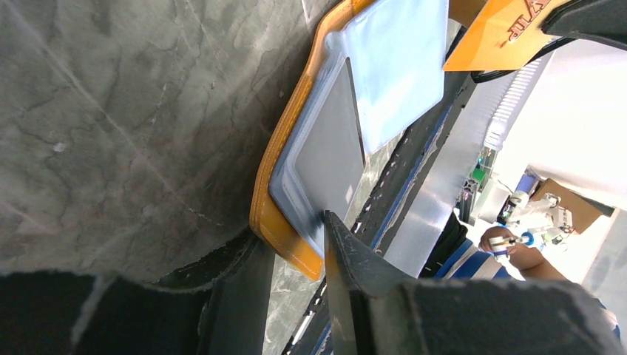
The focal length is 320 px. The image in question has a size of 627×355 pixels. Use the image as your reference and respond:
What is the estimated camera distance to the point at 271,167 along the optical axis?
4.30 inches

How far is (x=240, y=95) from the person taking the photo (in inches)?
4.41

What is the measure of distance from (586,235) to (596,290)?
35.3cm

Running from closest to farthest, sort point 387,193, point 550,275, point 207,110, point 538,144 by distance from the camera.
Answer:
point 207,110, point 387,193, point 550,275, point 538,144

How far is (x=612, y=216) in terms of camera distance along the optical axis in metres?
2.060

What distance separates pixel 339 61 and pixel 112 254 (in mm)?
107

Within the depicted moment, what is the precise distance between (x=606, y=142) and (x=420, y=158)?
164.5 centimetres

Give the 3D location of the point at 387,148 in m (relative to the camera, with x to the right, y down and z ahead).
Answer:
(0.058, -0.024, 0.245)

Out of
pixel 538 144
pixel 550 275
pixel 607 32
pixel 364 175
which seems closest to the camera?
pixel 607 32

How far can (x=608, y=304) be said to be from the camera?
2006 millimetres

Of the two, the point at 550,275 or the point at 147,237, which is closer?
the point at 147,237

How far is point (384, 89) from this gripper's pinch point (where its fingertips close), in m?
0.080

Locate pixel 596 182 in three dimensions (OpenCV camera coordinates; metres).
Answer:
(1.653, 0.016, 1.838)

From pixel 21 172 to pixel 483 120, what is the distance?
621mm

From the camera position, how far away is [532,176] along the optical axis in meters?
2.168

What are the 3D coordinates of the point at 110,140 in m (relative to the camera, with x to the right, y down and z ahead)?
(-0.053, -0.010, 0.084)

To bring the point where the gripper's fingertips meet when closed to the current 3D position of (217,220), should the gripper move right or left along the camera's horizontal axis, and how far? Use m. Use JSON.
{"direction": "left", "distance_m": 0.032}

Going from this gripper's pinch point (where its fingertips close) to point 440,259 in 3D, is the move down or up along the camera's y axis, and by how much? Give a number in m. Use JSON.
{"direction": "down", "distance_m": 0.253}

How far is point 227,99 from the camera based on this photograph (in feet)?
0.354

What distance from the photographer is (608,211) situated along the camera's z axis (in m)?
2.045

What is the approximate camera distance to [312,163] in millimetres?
131

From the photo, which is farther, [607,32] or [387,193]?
[387,193]

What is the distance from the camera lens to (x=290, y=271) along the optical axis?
0.202 metres

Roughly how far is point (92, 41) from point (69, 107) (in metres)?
0.016

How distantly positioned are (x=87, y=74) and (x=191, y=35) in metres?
0.029

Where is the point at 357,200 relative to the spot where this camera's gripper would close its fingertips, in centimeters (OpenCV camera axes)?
(4.0, -0.2, 9.1)

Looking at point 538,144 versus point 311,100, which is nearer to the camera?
point 311,100
